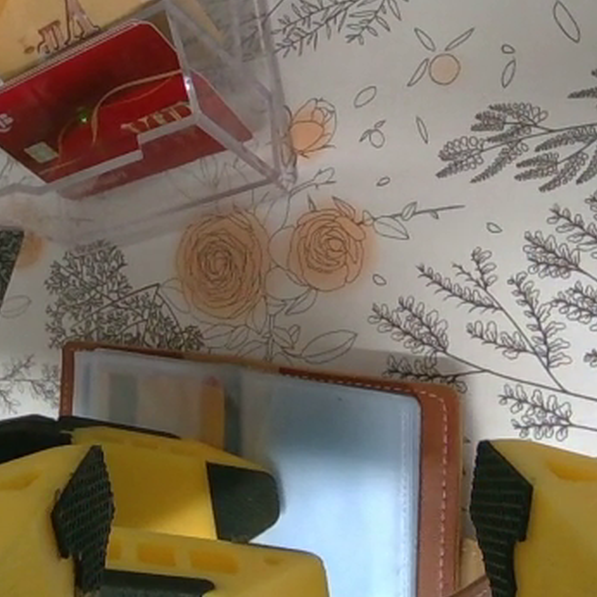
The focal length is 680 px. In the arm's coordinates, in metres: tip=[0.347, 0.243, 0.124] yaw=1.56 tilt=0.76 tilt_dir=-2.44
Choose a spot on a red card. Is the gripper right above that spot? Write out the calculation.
Red card: at (75, 114)
Where the gripper would land: (498, 380)
Offset right in the image: about -0.122 m
Offset up in the image: about 0.085 m
Image right, in the arm's axes = (cos(yaw), sin(yaw)) = (cos(1.56), sin(1.56)) = (0.011, 1.000)
Image up, in the arm's axes = (-sin(yaw), cos(yaw)) = (-1.000, 0.011)
Move = offset right * image right + offset up * image up = -0.122 * (0.011, 1.000) + 0.085 * (-1.000, 0.011) = (-0.086, -0.121) m
Target = tip + move = (0.347, 0.243) + (-0.086, -0.121) = (0.261, 0.122) m
Length of the move = sqrt((-0.086)^2 + (-0.121)^2) = 0.148 m
Lined up (within 0.02 m)? 0.148 >= 0.02, so no
